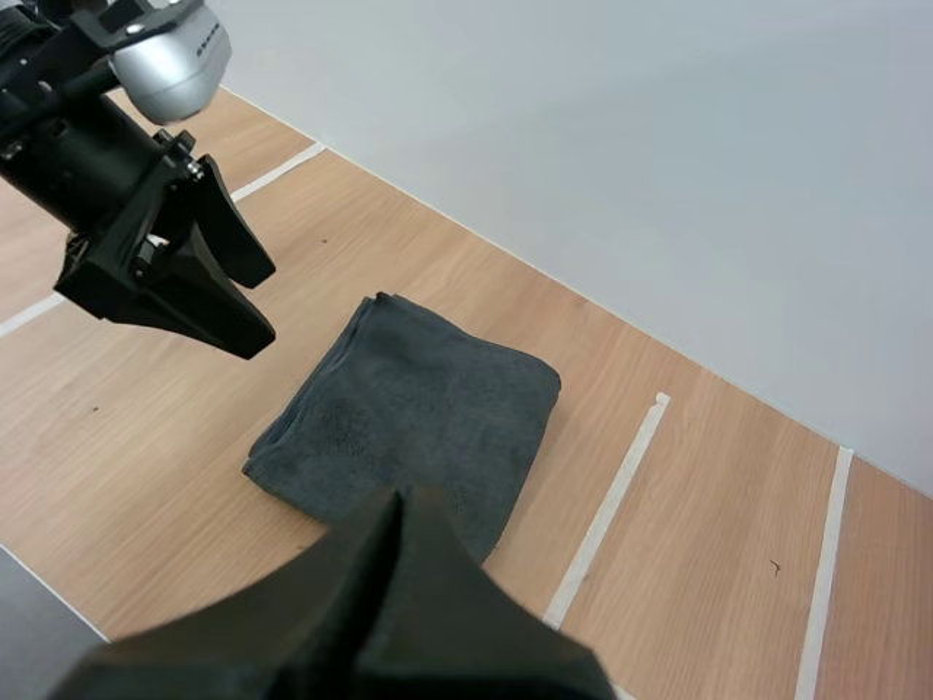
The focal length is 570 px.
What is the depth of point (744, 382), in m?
0.52
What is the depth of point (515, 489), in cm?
40.1
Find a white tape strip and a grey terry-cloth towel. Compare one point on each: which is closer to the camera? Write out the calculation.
White tape strip: pixel (808, 671), depth: about 37.8 cm
Grey terry-cloth towel: pixel (413, 401), depth: about 43.1 cm
Comparison: 37.8 < 43.1
Closer: white tape strip
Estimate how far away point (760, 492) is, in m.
0.46
